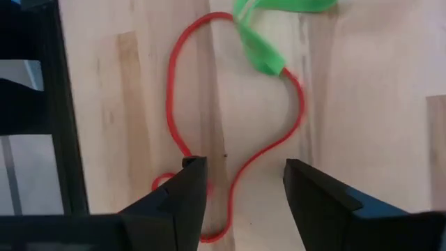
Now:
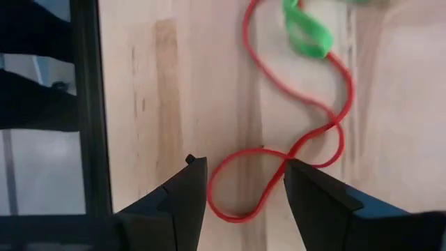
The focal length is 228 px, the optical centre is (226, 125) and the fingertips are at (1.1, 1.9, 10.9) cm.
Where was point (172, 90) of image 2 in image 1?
[138, 103]
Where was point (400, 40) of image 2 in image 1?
[351, 48]
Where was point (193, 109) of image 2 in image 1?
[158, 124]
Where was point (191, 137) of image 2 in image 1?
[158, 150]
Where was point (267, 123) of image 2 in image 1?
[228, 134]
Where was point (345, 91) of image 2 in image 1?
[298, 104]
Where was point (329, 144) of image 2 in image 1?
[286, 153]
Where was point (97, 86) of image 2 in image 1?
[65, 98]
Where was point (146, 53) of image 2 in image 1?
[111, 66]
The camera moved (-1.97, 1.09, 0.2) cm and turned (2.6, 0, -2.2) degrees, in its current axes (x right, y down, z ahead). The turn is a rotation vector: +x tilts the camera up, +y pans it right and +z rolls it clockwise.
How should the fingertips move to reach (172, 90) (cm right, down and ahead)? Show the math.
Match in image 1: (138, 103)
Lens distortion: small
Without the rotation = (138, 103) rotated by (-2.6, 0, 2.2) degrees = (139, 110)
Disparity in x = 139 - 172 = -33 px
Pixels from centre = 139 - 226 = -87 px
Depth = (focal length × move right - pixels from centre × move ahead) / disparity = (228 × (-1.97) - (-87) × 0.2) / (-33) = (-449.16 - (-17.4)) / (-33) = -431.76 / (-33) = 13.1 cm
Right of the camera = (x - centre x) × depth / focal length = (172 - 226) × 13.1 / 228 = -3.1 cm
Down from the camera = (y - centre y) × depth / focal length = (90 - 125) × 13.1 / 228 = -2.0 cm
From the fingertips = (right, down, depth) - fingertips = (-3.1, -2.0, 13.1) - (1.1, 1.9, 10.9) = (-4.2, -3.9, 2.2) cm
Between the fingers? no
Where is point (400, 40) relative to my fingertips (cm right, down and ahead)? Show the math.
Match in image 1: (351, 48)
Lens distortion: small
Without the rotation = (351, 48) rotated by (-2.6, 0, 2.2) degrees = (352, 64)
Disparity in x = 352 - 400 = -48 px
Pixels from centre = 352 - 226 = 126 px
Depth = (focal length × move right - pixels from centre × move ahead) / disparity = (228 × (-1.97) - 126 × 0.2) / (-48) = (-449.16 - 25.2) / (-48) = -474.36 / (-48) = 9.9 cm
Right of the camera = (x - centre x) × depth / focal length = (400 - 226) × 9.9 / 228 = 7.6 cm
Down from the camera = (y - centre y) × depth / focal length = (40 - 125) × 9.9 / 228 = -3.7 cm
From the fingertips = (right, down, depth) - fingertips = (7.6, -3.7, 9.9) - (1.1, 1.9, 10.9) = (6.5, -5.6, -1.0) cm
Between the fingers? no
